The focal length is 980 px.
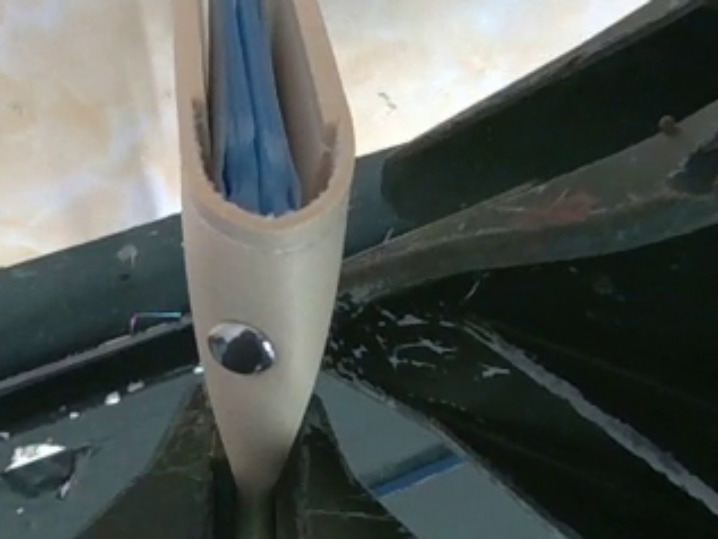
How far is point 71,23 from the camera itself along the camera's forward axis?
18.0cm

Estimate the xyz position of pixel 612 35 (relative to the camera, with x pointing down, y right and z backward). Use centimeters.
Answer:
(-3.3, 3.5, -14.2)

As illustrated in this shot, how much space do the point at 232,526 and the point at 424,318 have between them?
0.05 metres

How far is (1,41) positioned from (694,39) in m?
0.12

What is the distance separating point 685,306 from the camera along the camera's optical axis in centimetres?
10.8

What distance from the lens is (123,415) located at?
225 mm

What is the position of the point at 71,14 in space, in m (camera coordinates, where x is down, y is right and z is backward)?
(-0.048, -0.054, -0.179)

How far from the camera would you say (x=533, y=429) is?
0.430 feet

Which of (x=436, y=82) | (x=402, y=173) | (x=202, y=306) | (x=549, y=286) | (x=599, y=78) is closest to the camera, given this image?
(x=202, y=306)

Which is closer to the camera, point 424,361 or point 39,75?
point 424,361

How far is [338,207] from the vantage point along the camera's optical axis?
3.54 inches

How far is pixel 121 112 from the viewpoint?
0.632 feet

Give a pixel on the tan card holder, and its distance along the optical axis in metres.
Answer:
(261, 234), 0.085 metres

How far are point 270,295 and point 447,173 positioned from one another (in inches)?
3.09

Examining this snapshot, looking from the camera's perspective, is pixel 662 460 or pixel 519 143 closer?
pixel 662 460

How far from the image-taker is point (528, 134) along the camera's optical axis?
0.15 meters

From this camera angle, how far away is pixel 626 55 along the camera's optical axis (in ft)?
0.45
